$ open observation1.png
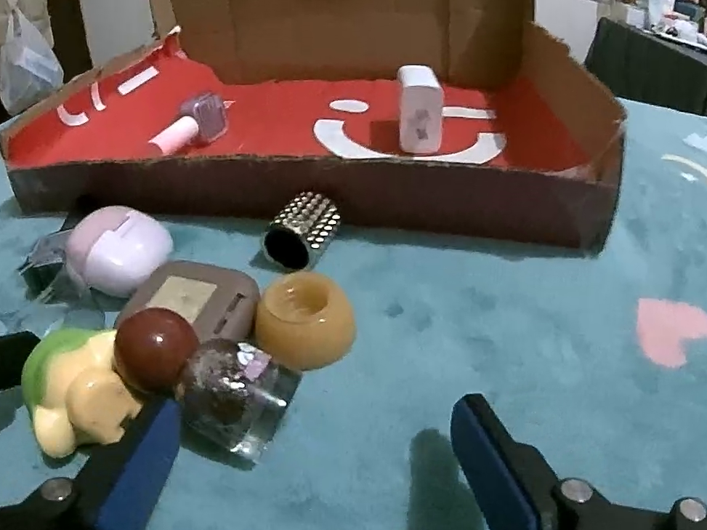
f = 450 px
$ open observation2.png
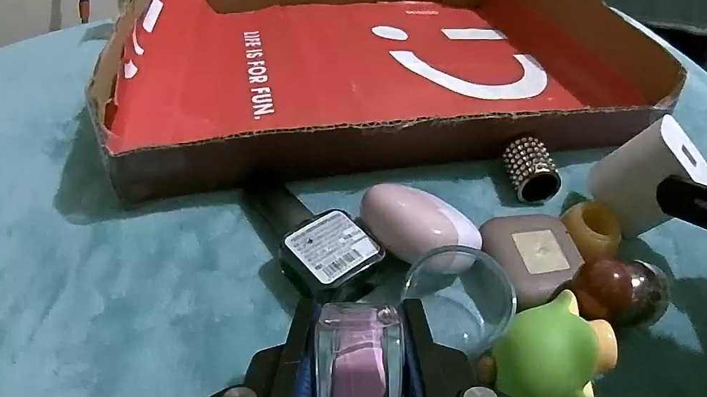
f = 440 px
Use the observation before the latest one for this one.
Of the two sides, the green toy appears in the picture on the left.
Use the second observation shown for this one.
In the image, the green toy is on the right.
